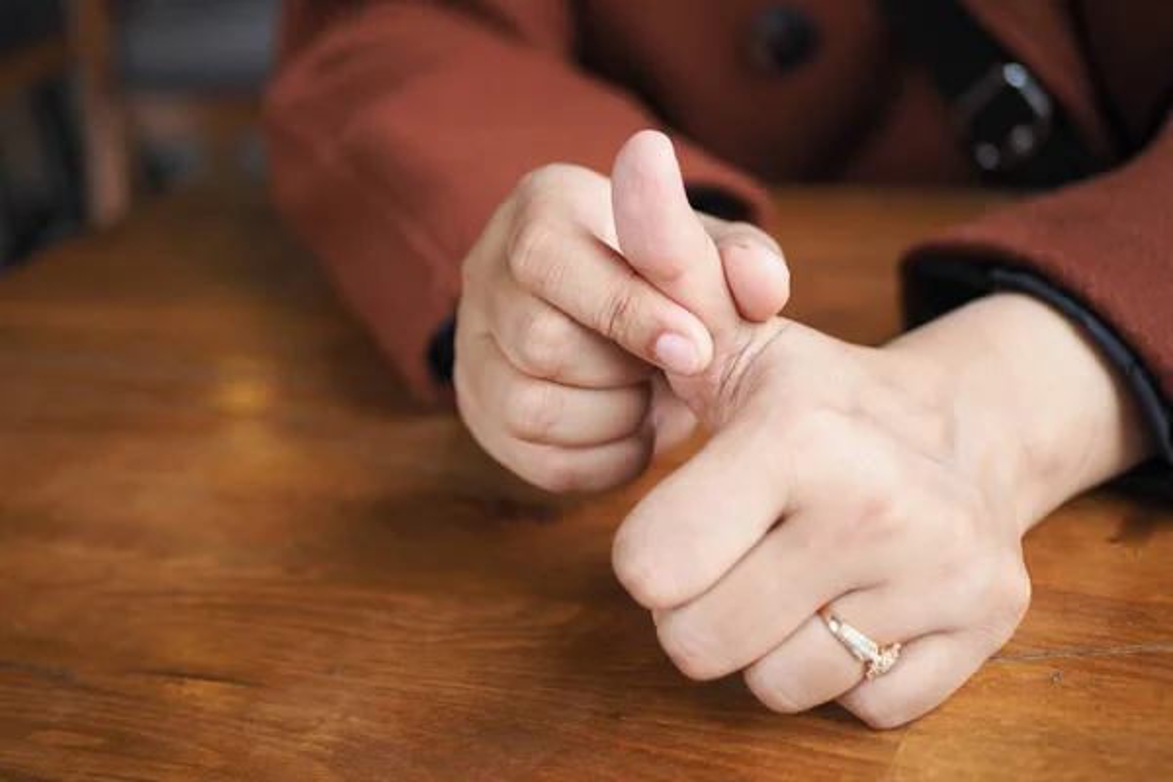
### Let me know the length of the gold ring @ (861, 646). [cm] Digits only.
1.8

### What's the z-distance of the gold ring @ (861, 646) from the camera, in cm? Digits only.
37.5

